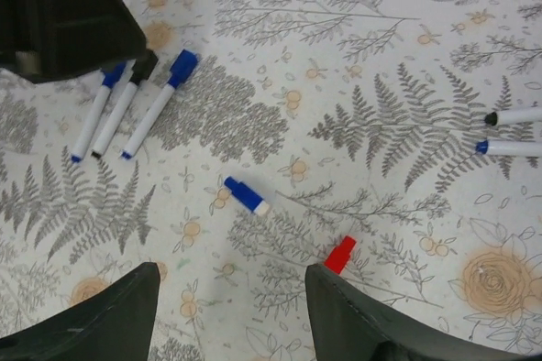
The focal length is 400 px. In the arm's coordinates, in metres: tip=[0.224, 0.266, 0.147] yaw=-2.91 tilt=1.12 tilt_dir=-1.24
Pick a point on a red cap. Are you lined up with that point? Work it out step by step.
Red cap: pixel (339, 257)
Going straight down, the gripper lands at: (276, 295)
Error right in the image ≈ 0.046 m
Error up in the image ≈ 0.024 m
Image right, in the arm's axes = (cos(yaw), sin(yaw)) = (cos(-2.91), sin(-2.91)) = (-0.973, -0.230)
Image up, in the arm's axes = (-sin(yaw), cos(yaw)) = (0.230, -0.973)
Move = error right · image right + error up · image up = 0.046 · (-0.973, -0.230) + 0.024 · (0.230, -0.973) = (-0.039, -0.034) m
Target = tip + move = (0.224, 0.266) + (-0.039, -0.034) = (0.185, 0.232) m
Length of the move = √((-0.039)² + (-0.034)²) = 0.052 m
Lined up (within 0.02 m)? 0.052 ≥ 0.02, so no
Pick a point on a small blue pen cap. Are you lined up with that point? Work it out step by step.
Small blue pen cap: pixel (185, 63)
Going straight down, the gripper lands at: (276, 295)
Error right in the image ≈ -0.067 m
Error up in the image ≈ 0.190 m
Image right, in the arm's axes = (cos(yaw), sin(yaw)) = (cos(-2.91), sin(-2.91)) = (-0.973, -0.230)
Image up, in the arm's axes = (-sin(yaw), cos(yaw)) = (0.230, -0.973)
Move = error right · image right + error up · image up = -0.067 · (-0.973, -0.230) + 0.190 · (0.230, -0.973) = (0.109, -0.169) m
Target = tip + move = (0.224, 0.266) + (0.109, -0.169) = (0.333, 0.097) m
Length of the move = √(0.109² + (-0.169)²) = 0.201 m
Lined up (within 0.02 m)? 0.201 ≥ 0.02, so no
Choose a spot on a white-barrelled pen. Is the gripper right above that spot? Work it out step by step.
White-barrelled pen: pixel (488, 147)
Going straight down, the gripper lands at: (276, 295)
Error right in the image ≈ 0.149 m
Error up in the image ≈ 0.095 m
Image right, in the arm's axes = (cos(yaw), sin(yaw)) = (cos(-2.91), sin(-2.91)) = (-0.973, -0.230)
Image up, in the arm's axes = (-sin(yaw), cos(yaw)) = (0.230, -0.973)
Move = error right · image right + error up · image up = 0.149 · (-0.973, -0.230) + 0.095 · (0.230, -0.973) = (-0.123, -0.127) m
Target = tip + move = (0.224, 0.266) + (-0.123, -0.127) = (0.101, 0.139) m
Length of the move = √((-0.123)² + (-0.127)²) = 0.177 m
Lined up (within 0.02 m)? 0.177 ≥ 0.02, so no
